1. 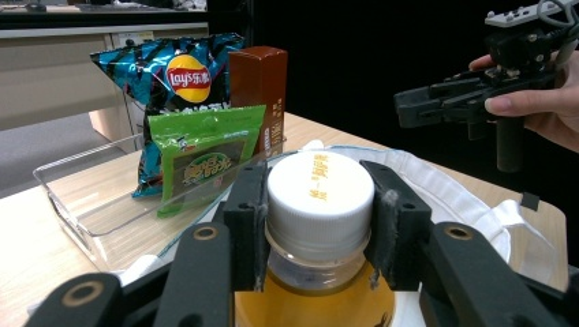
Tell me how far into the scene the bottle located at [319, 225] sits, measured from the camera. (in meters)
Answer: 0.074
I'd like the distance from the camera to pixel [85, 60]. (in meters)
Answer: 1.317
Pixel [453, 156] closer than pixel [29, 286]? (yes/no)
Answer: No.
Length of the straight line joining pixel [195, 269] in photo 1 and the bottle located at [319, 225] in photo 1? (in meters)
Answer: 0.031
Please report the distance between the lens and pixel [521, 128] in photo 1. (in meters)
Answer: 0.304
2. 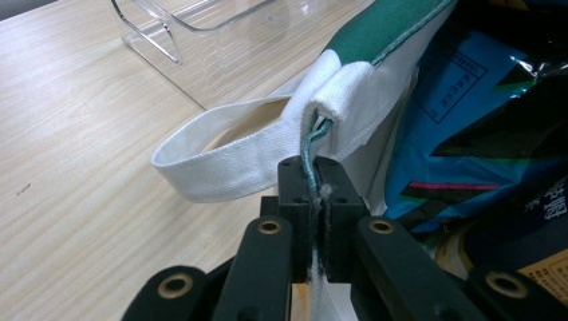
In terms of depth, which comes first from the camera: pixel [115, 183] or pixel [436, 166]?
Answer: pixel [436, 166]
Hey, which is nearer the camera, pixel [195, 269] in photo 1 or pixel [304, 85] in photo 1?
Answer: pixel [195, 269] in photo 1
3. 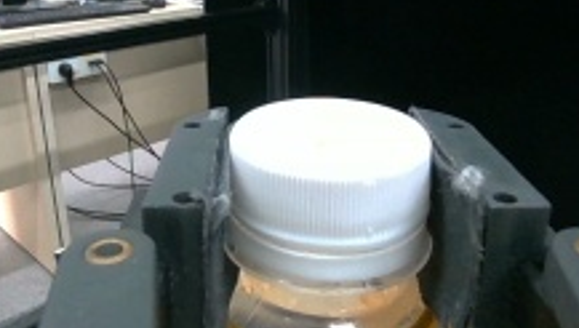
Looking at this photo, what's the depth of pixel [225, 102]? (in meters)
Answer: 1.458
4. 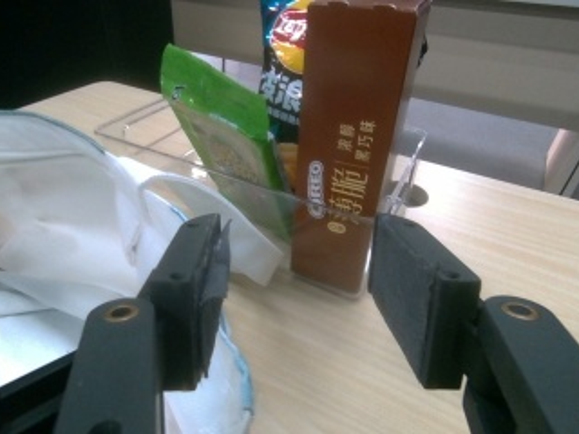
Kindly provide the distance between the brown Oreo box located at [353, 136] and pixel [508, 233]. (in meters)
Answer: 0.228
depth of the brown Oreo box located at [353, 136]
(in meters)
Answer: 0.223
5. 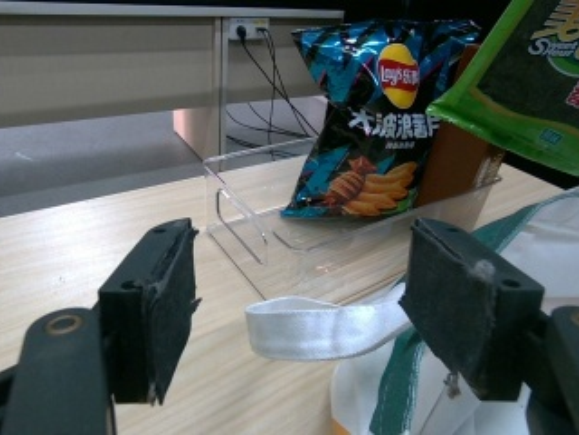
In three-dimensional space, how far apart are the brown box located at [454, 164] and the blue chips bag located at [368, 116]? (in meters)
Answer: 0.095
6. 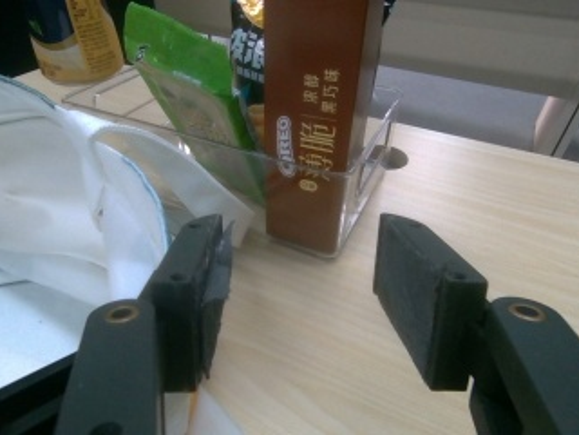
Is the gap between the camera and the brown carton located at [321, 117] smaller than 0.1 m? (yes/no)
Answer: No.
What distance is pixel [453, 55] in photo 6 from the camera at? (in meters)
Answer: 1.378
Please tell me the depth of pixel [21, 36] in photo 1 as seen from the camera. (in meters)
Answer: 1.127
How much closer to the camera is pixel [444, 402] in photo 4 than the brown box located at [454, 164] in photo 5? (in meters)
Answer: 0.137
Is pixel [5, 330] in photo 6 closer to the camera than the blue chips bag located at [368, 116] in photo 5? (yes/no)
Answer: Yes.
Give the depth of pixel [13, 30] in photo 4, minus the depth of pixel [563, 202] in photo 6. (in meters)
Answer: 0.733
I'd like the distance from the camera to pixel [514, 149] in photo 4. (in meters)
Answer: 1.895
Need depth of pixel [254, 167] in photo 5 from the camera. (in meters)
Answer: 0.403
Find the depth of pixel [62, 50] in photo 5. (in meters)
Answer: 1.227
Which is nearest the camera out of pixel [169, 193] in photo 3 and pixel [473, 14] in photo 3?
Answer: pixel [169, 193] in photo 3
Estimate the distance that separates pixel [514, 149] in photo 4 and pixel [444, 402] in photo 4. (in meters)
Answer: 1.957
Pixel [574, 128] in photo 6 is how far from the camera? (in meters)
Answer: 1.339
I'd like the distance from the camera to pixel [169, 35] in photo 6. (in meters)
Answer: 0.241
